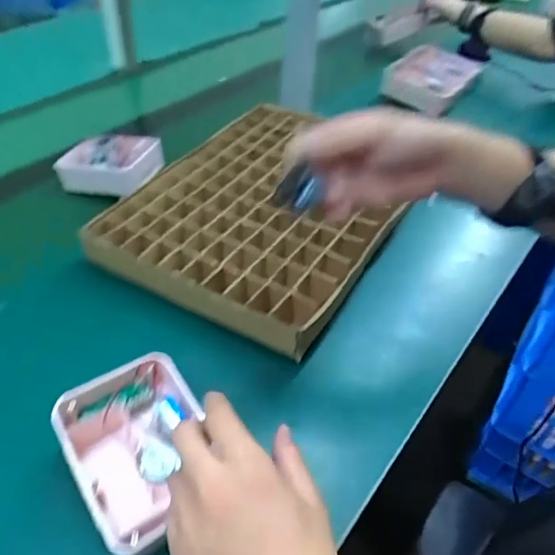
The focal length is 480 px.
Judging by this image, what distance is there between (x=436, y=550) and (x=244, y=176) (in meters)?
0.524

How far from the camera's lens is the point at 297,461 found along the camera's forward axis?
11.80 inches

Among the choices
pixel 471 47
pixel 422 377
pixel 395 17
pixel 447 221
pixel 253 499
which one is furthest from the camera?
pixel 395 17

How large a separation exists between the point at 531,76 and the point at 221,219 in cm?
83.2

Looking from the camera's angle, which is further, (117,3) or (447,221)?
(117,3)

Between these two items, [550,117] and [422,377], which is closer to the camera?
[422,377]

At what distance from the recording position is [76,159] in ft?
2.198

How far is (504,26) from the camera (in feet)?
3.650

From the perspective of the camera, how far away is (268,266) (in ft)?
1.733

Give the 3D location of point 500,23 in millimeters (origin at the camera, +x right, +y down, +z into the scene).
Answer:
(495, -565, 1122)

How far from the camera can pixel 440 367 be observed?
59.1 centimetres

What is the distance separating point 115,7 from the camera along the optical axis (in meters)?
0.980

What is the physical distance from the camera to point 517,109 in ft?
3.400

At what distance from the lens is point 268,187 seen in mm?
629

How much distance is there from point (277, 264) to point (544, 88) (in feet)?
2.759

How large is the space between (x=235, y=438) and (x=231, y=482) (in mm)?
26

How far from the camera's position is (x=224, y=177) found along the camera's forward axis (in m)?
0.634

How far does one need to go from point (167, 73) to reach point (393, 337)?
940mm

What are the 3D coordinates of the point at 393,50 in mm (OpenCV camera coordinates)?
(302, -595, 1301)

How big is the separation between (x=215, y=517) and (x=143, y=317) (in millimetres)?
330

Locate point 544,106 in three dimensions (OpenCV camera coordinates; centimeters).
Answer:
(54.1, -34.7, 102.7)

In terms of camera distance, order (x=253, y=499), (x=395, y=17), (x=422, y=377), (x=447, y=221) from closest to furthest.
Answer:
(x=253, y=499) → (x=422, y=377) → (x=447, y=221) → (x=395, y=17)

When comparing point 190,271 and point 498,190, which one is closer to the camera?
point 498,190
